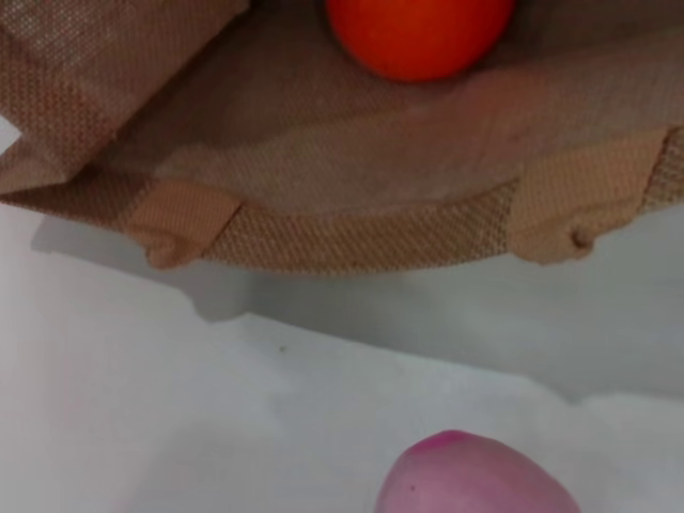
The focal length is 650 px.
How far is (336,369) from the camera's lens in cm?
26.9

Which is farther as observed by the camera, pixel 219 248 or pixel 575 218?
pixel 219 248

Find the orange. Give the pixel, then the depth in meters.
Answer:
(419, 32), 0.259 meters

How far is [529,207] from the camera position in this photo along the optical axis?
168 millimetres

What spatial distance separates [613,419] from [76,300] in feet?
0.768

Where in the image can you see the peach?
(471, 476)

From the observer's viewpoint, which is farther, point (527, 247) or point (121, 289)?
point (121, 289)

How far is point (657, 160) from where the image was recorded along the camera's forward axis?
0.152 metres

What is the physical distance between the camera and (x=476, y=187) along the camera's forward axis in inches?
7.71

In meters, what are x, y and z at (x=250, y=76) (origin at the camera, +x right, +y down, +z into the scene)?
(-0.044, -0.082, 0.292)

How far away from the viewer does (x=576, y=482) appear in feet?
0.788

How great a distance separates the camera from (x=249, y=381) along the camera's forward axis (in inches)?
10.73

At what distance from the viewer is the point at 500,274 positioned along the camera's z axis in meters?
0.274

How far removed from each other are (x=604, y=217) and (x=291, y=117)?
16.5cm

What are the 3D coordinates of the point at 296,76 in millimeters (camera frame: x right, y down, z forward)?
(-24, -82, 291)

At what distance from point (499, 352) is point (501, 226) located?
10.2 cm

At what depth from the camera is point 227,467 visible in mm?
261

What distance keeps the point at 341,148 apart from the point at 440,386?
106mm
